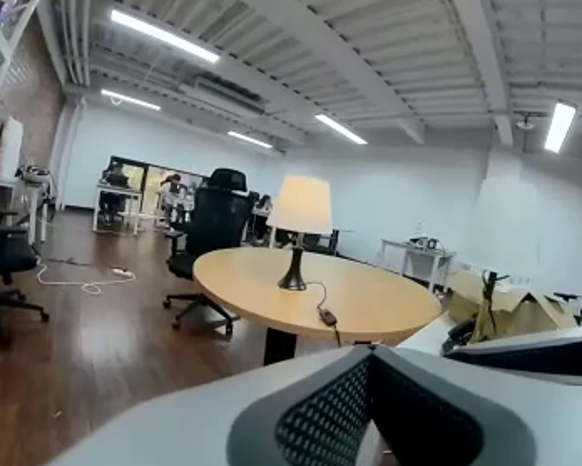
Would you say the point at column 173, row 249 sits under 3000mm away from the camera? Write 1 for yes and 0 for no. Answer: 1
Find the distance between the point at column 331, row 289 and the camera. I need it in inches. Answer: Approx. 35.1in.
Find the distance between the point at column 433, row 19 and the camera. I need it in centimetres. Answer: Approx. 161.8cm.
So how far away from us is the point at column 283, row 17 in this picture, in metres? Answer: Approx. 2.023m.
